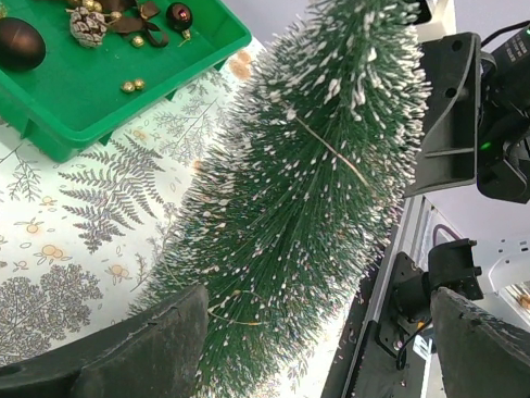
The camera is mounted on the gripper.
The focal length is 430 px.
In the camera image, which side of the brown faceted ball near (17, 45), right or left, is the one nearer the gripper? right
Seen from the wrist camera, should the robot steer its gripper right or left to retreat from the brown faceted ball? right
